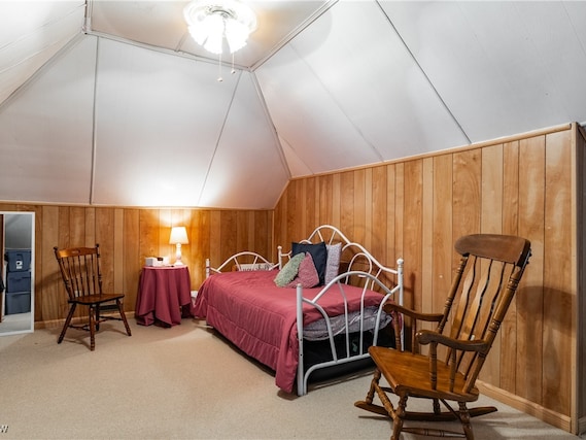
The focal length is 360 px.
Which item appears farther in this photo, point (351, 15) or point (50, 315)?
point (50, 315)

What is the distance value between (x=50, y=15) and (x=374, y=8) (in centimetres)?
185

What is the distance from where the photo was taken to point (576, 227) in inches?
82.0

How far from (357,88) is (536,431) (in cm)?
246

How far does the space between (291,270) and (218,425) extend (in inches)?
60.7

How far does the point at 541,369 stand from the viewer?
2226 mm

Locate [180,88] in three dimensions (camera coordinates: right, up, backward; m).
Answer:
(-1.00, 1.17, -3.17)

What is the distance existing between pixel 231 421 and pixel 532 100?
2.56m

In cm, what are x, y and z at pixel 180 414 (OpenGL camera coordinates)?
(-67, -116, -213)

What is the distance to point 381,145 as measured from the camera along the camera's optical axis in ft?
10.5

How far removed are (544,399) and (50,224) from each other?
450 centimetres

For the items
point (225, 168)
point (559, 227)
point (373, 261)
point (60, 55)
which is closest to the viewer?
point (559, 227)

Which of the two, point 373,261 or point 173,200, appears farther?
point 173,200

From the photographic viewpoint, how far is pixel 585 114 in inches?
80.8

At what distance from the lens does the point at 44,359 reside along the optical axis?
9.58ft

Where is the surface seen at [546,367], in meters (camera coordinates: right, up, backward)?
(1.50, -0.87, -2.20)

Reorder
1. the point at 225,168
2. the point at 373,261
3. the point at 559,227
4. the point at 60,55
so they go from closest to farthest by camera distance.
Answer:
the point at 559,227 → the point at 60,55 → the point at 373,261 → the point at 225,168

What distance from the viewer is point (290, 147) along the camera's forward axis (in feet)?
13.4

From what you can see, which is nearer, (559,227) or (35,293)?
(559,227)

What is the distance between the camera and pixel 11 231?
3576mm

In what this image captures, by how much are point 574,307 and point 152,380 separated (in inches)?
107

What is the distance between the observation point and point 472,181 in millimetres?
2636

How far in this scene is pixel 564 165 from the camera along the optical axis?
7.02 ft
